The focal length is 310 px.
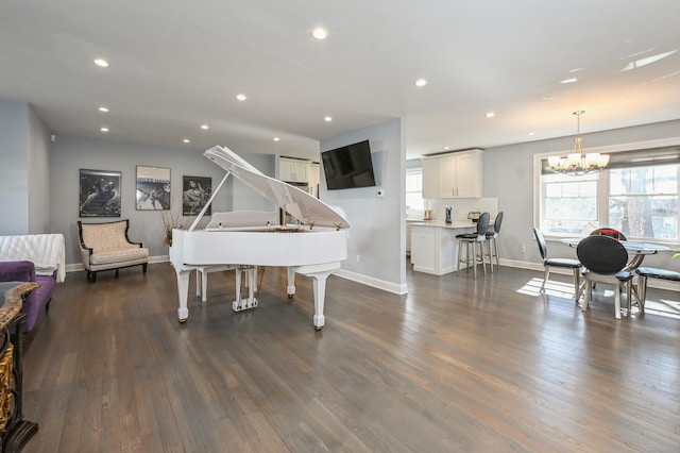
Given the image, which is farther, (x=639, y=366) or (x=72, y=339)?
(x=72, y=339)

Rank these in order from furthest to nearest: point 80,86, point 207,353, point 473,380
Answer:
point 80,86 > point 207,353 > point 473,380

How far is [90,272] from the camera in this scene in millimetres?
4832

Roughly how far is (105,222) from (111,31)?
464 cm

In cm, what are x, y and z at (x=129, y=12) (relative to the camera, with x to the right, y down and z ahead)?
(-133, -135, 198)

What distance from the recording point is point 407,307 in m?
3.67

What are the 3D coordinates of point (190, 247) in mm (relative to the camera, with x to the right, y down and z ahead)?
(-1330, 185, 2803)

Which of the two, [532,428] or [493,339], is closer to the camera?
[532,428]

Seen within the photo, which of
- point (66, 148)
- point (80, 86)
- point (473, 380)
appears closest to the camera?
point (473, 380)

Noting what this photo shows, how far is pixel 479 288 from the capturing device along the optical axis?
4.53m

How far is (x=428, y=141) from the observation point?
19.3ft

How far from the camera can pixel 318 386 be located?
2.03m

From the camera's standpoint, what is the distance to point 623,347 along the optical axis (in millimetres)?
2613

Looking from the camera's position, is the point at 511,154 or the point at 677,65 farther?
the point at 511,154

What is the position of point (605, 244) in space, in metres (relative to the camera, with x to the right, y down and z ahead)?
(2.78, 0.18, 3.30)

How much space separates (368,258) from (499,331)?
2216 millimetres

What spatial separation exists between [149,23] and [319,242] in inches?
77.9

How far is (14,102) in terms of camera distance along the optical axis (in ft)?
11.9

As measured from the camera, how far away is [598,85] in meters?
3.12

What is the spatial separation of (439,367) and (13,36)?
12.8 ft

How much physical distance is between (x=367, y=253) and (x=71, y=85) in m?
3.99

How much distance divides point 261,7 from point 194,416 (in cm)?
242

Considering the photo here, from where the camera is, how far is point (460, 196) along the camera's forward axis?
6.65 meters
